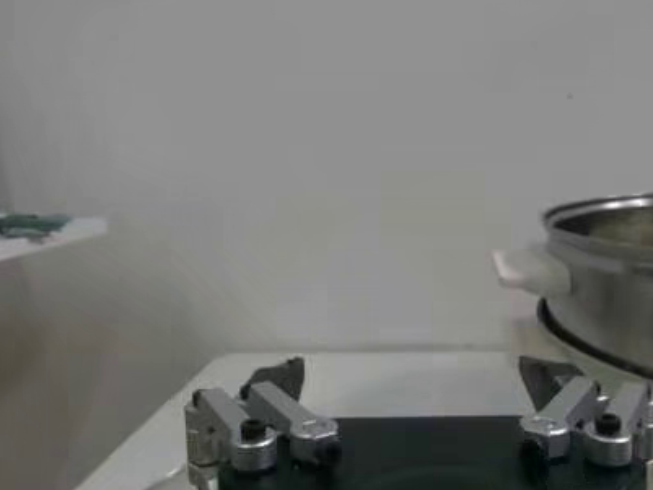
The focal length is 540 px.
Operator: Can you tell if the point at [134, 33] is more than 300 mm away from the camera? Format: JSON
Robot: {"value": true}
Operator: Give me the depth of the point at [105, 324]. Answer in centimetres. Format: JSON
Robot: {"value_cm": 82.6}
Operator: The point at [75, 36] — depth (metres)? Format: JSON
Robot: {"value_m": 0.748}
